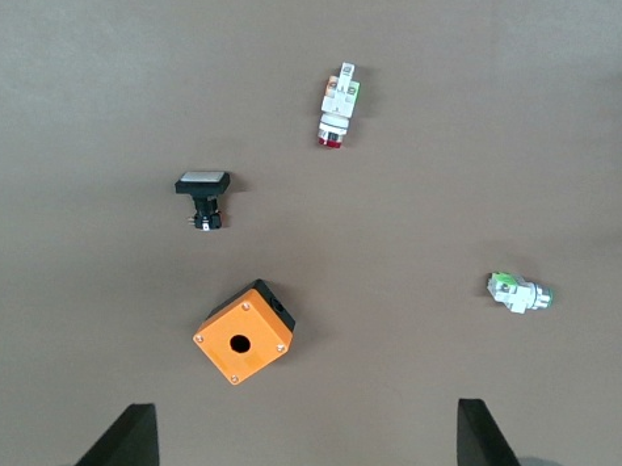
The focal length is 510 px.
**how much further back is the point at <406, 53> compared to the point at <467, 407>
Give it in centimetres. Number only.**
35.5

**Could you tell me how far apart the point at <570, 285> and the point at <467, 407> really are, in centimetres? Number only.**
47.5

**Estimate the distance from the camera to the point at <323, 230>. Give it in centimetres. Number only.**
56.5

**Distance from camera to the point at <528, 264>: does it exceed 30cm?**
yes

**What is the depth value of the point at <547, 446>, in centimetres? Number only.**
61.5

